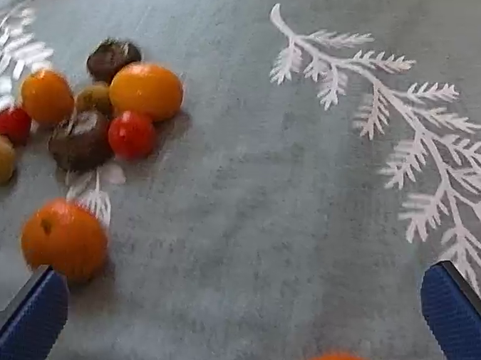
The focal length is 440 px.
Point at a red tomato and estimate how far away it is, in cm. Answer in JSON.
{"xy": [130, 133], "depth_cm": 23.0}
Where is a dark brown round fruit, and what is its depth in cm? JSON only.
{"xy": [114, 53], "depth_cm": 30.0}
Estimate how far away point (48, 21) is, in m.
0.422
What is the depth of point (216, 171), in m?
0.224
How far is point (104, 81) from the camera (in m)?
0.303
